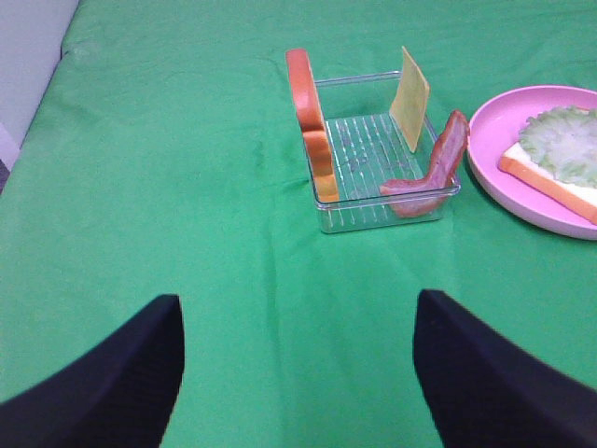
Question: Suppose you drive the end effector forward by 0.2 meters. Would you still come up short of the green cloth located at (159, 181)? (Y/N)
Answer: Y

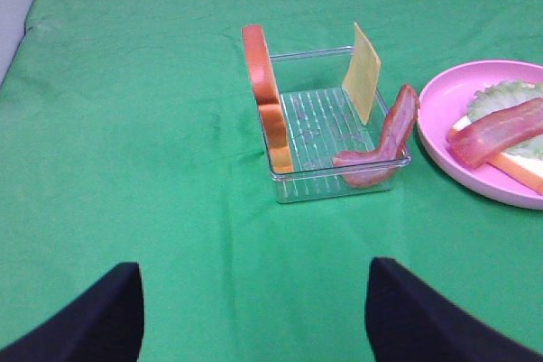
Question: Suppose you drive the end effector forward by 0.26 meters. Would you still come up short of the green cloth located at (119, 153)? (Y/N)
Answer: Y

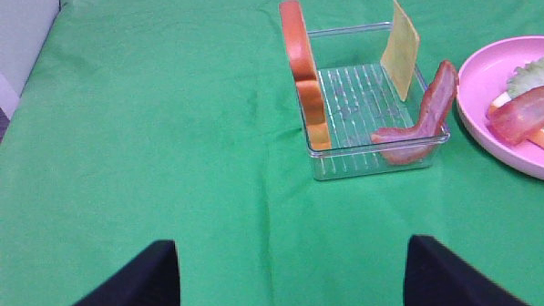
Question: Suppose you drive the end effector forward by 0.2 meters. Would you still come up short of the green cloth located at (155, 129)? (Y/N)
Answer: Y

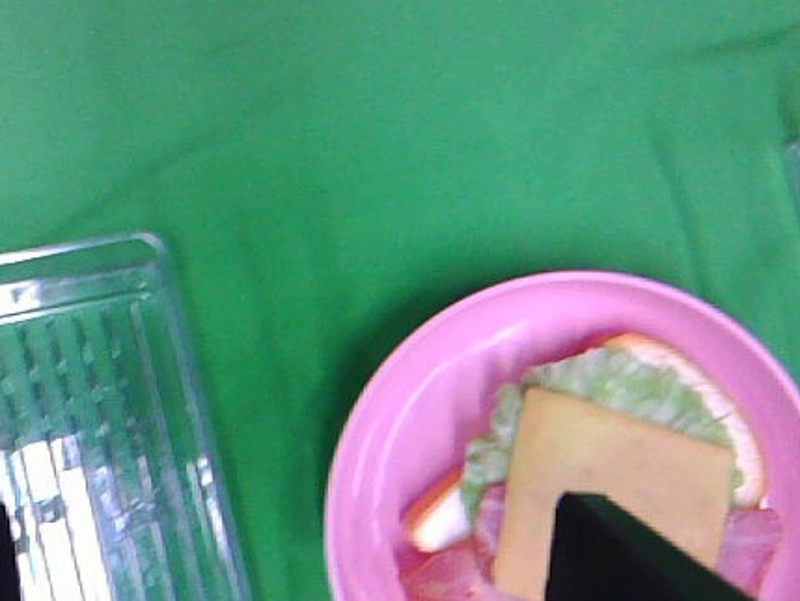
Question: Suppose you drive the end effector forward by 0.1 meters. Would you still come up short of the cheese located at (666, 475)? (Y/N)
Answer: Y

